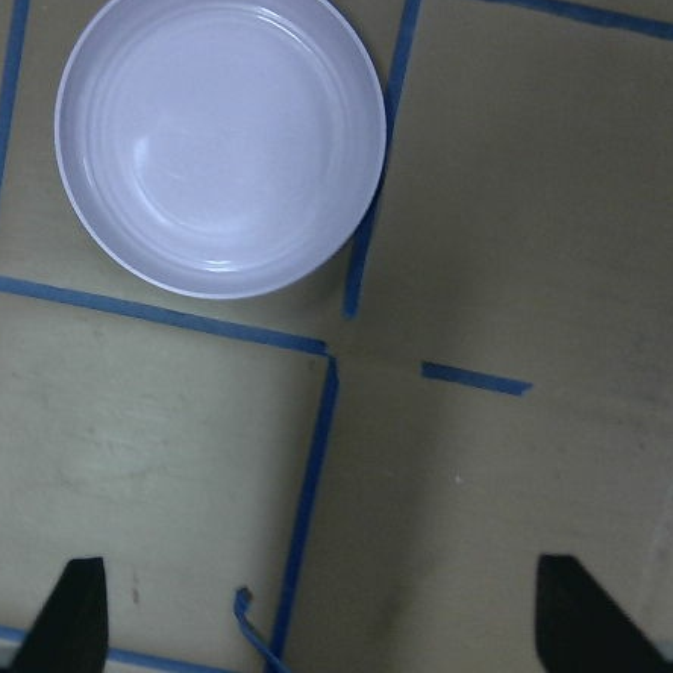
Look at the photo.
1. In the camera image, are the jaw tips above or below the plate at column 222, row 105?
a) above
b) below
b)
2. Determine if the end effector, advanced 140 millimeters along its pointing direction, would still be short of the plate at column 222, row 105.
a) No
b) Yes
b)
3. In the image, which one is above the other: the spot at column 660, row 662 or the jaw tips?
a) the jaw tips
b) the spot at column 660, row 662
a)
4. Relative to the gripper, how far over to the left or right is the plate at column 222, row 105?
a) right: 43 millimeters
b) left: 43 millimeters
b)
